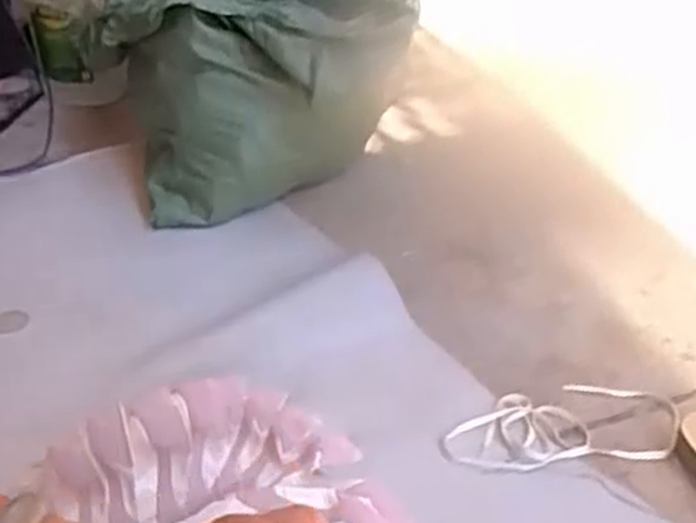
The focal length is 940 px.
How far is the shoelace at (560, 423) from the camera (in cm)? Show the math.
Opposite edges: (442, 438), (679, 419)
Real size ≈ 26.4 cm
Size in pixels = √((679 − 442)² + (438 − 419)²) = 238 px
Distance from the camera = focal length × real size ÷ size in pixels = 940 × 26.4 ÷ 238 = 104.3 cm
